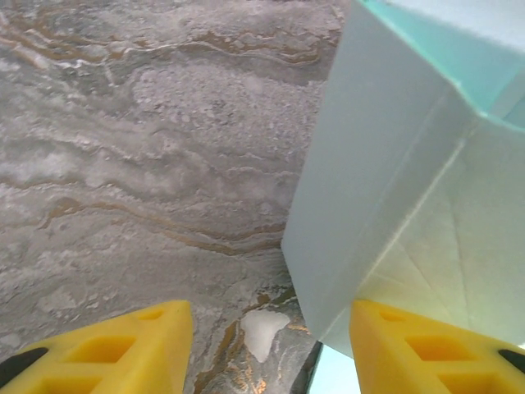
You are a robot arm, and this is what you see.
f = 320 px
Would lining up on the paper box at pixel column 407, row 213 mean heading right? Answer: Yes
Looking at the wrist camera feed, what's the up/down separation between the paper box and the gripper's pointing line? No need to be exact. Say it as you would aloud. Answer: Up by four centimetres
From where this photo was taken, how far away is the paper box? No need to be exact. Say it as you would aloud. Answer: Seven centimetres
